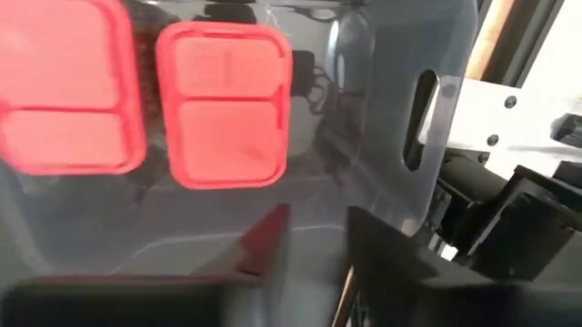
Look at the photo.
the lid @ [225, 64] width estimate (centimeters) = 5
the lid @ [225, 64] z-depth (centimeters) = 11
